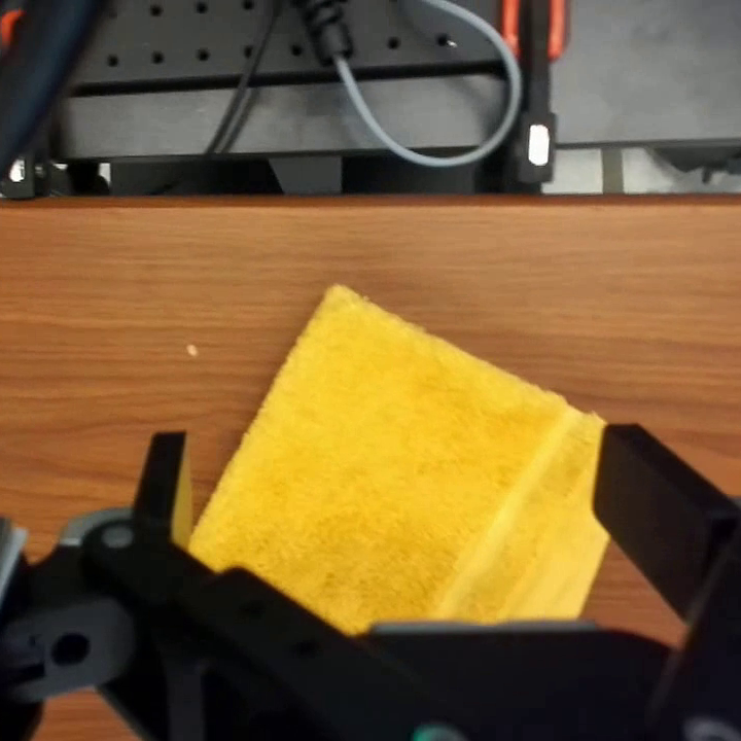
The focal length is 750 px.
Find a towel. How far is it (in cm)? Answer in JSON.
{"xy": [389, 453], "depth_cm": 37.2}
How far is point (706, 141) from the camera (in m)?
0.404
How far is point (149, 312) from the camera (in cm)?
40.5
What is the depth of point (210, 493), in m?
0.409
